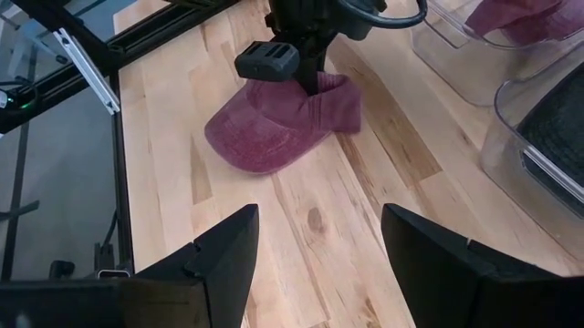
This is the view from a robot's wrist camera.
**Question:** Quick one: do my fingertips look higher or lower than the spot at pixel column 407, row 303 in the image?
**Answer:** Higher

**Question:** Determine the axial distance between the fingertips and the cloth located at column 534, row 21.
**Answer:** 20.1 cm

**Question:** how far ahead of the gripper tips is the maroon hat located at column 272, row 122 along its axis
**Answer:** 26.2 cm

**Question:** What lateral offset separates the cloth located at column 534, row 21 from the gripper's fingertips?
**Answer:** Right: 20.5 cm

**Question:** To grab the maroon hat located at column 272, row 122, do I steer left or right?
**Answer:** Left

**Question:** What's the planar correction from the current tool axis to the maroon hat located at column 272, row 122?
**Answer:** Left: 4.2 cm and down: 2.3 cm

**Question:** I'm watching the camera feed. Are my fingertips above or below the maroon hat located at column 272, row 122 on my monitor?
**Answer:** Below

